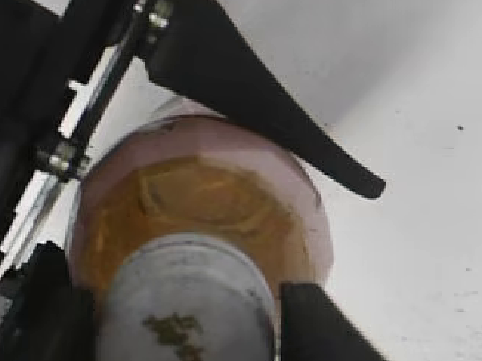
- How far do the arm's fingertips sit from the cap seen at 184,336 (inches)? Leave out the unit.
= 0.5
